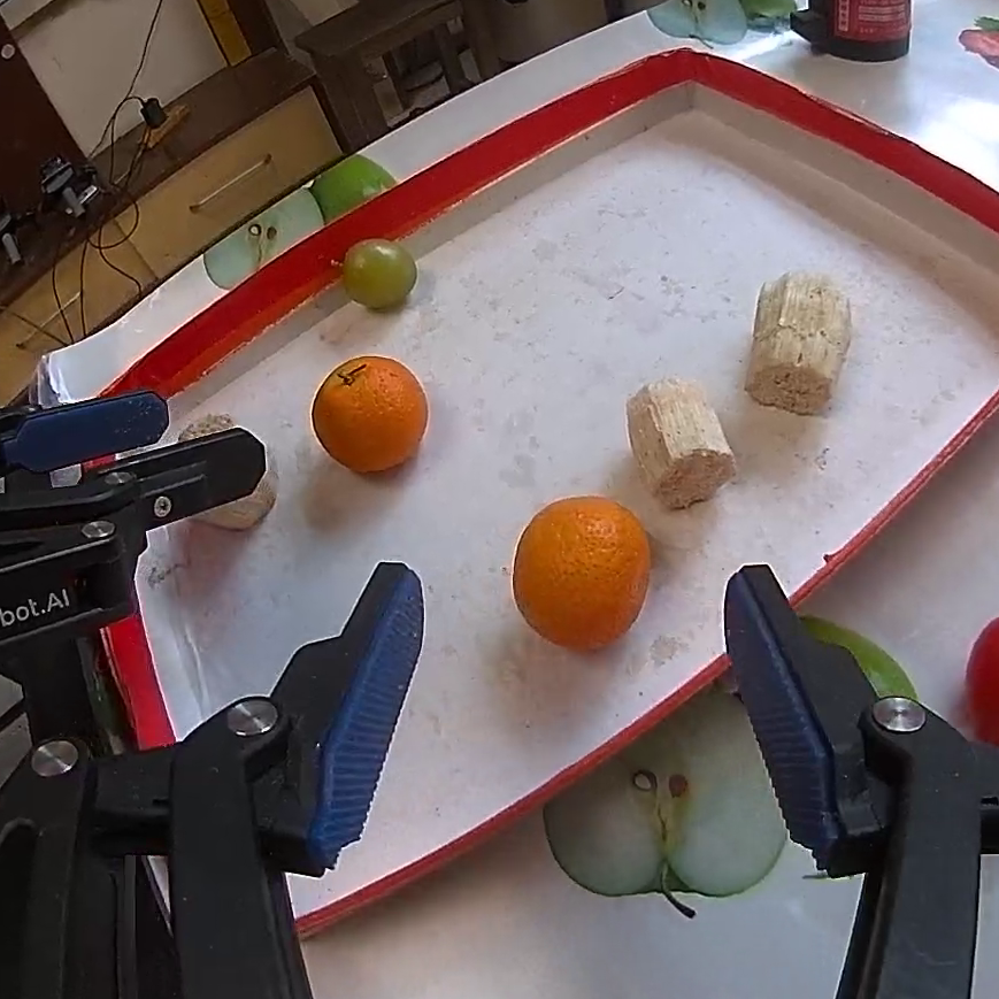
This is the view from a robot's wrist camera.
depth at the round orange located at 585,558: 0.152 m
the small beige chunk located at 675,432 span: 0.033 m
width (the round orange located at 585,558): 0.031 m
